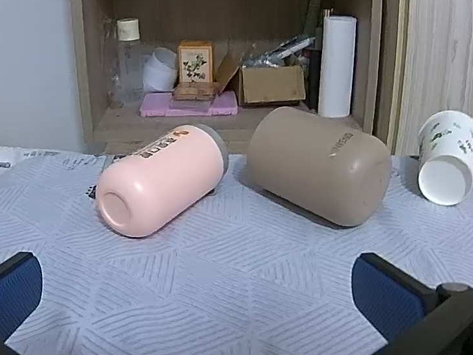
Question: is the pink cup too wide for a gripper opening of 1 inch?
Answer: yes

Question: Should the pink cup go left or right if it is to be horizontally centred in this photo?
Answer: right

